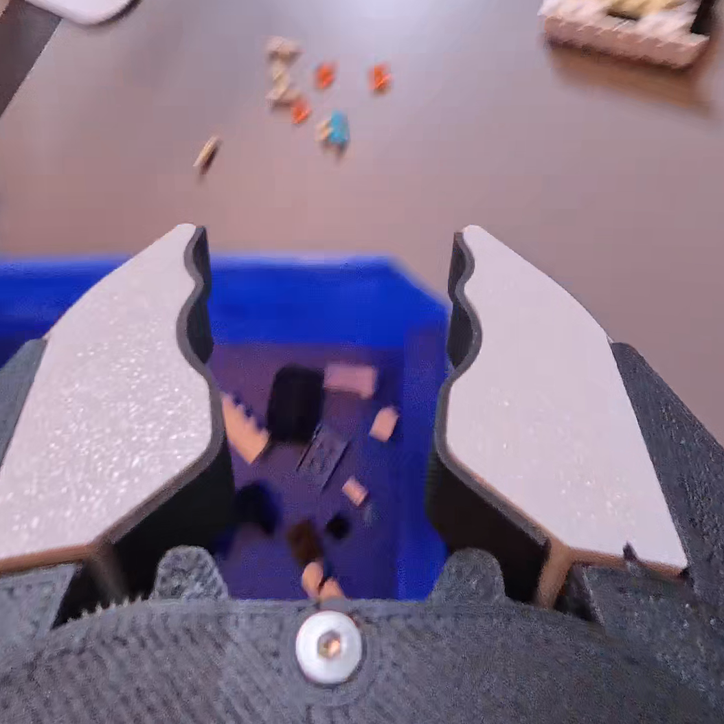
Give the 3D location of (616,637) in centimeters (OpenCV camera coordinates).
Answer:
(2.5, 2.6, 6.1)

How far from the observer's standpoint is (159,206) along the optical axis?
11.06 inches

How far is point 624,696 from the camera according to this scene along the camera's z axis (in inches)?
2.13

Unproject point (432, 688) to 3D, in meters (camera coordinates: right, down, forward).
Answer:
(0.006, 0.027, 0.053)

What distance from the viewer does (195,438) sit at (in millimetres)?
76

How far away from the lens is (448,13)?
0.252m

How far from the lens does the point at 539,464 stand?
76mm

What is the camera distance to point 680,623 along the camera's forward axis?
6.3 centimetres

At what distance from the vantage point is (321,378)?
0.822 ft

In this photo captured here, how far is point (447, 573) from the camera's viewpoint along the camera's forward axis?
65mm

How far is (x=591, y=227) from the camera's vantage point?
0.774ft
